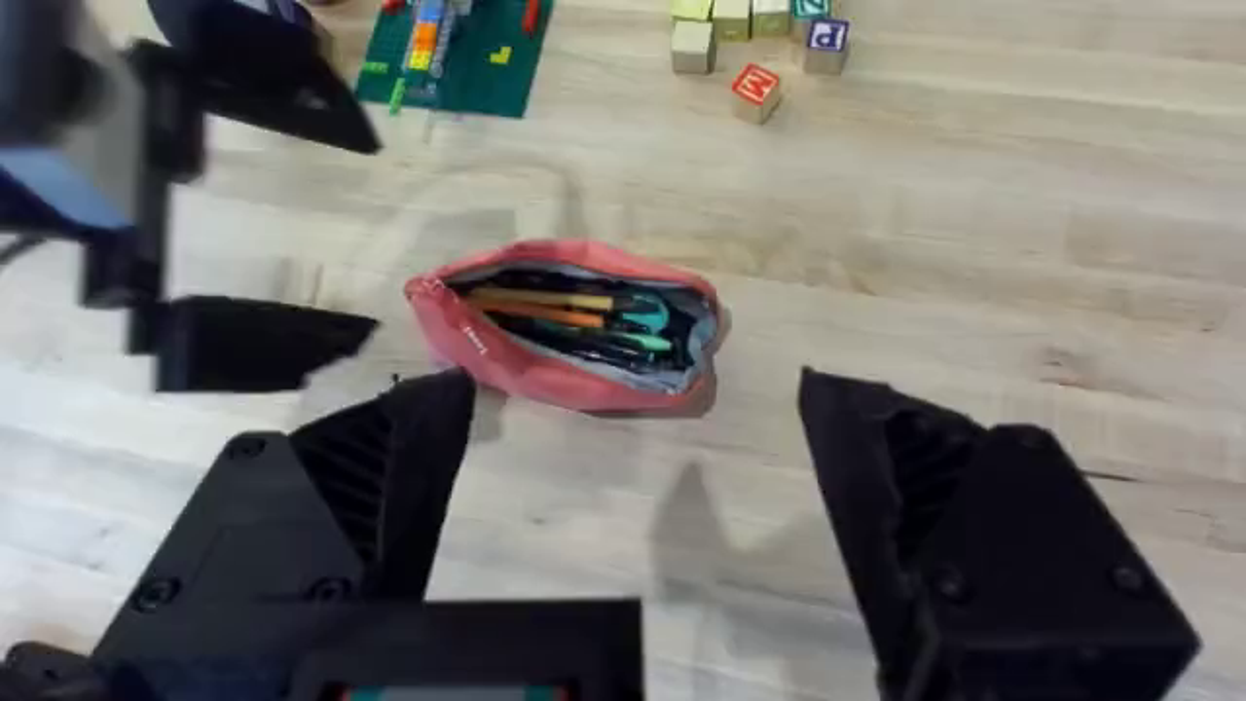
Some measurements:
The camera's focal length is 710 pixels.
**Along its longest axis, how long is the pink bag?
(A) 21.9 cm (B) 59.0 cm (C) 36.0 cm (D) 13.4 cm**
A

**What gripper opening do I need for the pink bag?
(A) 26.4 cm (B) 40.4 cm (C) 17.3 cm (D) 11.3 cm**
D

